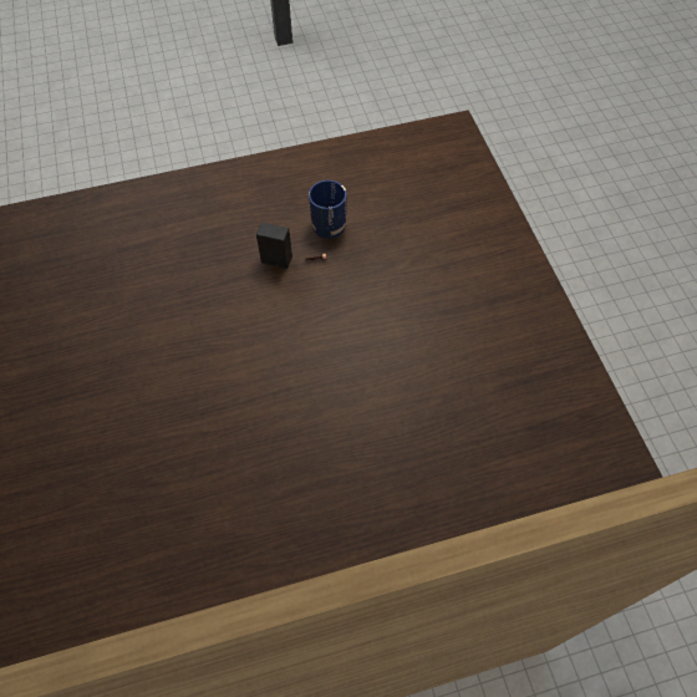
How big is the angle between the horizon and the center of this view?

60°

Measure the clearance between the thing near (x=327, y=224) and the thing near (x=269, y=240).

1.9 inches

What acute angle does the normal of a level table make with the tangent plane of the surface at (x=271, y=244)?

1°

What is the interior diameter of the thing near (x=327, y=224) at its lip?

1.9 inches

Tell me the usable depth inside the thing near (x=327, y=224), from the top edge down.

2.2 inches

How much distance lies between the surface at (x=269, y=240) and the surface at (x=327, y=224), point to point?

3.6 inches

